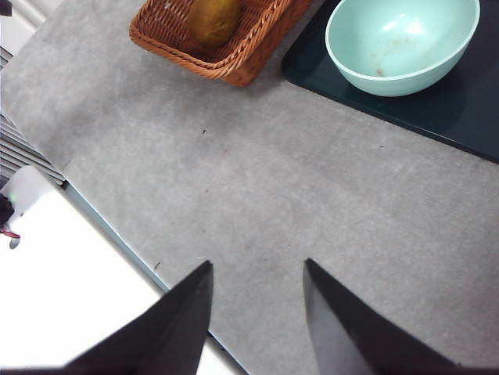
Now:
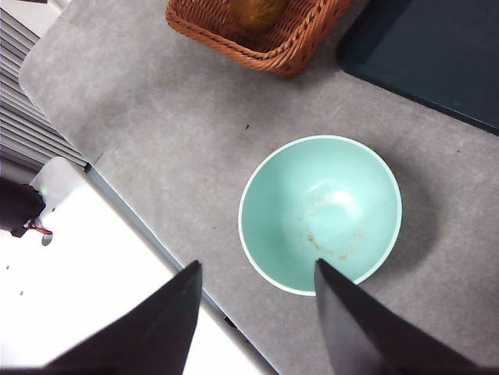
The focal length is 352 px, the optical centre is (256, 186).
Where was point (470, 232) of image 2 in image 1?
[390, 215]
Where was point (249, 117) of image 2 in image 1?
[206, 122]
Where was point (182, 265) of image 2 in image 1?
[142, 259]
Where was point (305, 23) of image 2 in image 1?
[248, 37]
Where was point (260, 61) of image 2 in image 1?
[211, 70]
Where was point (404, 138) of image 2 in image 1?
[337, 137]
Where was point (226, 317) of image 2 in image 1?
hidden
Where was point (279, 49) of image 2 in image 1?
[226, 60]
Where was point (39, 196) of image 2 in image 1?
[8, 202]
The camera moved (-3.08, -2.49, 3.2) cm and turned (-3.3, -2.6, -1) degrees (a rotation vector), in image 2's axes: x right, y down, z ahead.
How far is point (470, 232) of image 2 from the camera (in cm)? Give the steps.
Match in image 1: (390, 215)
Lens distortion: small
Corrected for the turn = (390, 215) rotated by (3.3, 2.6, 1) degrees = (408, 198)
Shift in x = 408 - 470 = -62 px
Pixels from centre = 408 - 256 = 152 px
Depth = (focal length · move right - pixels from centre · move ahead) / shift = (352 · (-3.08) - 152 · 3.2) / (-62) = (-1084.16 - 486.4) / (-62) = -1570.56 / (-62) = 25.3 cm
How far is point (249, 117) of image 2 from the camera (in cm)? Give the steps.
Match in image 1: (206, 122)
Lens distortion: small
Corrected for the turn = (206, 122) rotated by (3.3, 2.6, 1) degrees = (223, 100)
Shift in x = 223 - 249 = -26 px
Pixels from centre = 223 - 256 = -33 px
Depth = (focal length · move right - pixels from centre · move ahead) / shift = (352 · (-3.08) - (-33) · 3.2) / (-26) = (-1084.16 - (-105.6)) / (-26) = -978.56 / (-26) = 37.6 cm
